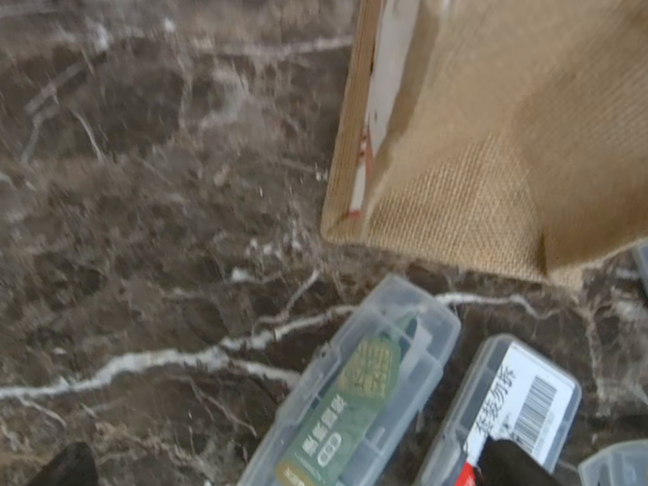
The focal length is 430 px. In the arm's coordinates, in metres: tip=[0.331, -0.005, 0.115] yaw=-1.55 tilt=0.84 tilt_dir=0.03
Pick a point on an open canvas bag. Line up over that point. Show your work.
Open canvas bag: at (612, 103)
Going straight down, the gripper lands at: (291, 435)
Gap right in the picture: about 0.102 m
Gap up in the picture: about 0.094 m
Picture right, in the arm's axes = (cos(yaw), sin(yaw)) = (cos(-1.55), sin(-1.55)) = (0.021, -1.000)
Picture up, in the arm's axes = (-sin(yaw), cos(yaw)) = (1.000, 0.021)
Move = gap right * picture right + gap up * picture up = 0.102 * (0.021, -1.000) + 0.094 * (1.000, 0.021) = (0.096, -0.100) m
Target = tip + move = (0.331, -0.005) + (0.096, -0.100) = (0.427, -0.105) m
Distance to move = sqrt(0.096^2 + (-0.100)^2) = 0.139 m
Lined up already (within 0.02 m)? 0.139 >= 0.02, so no
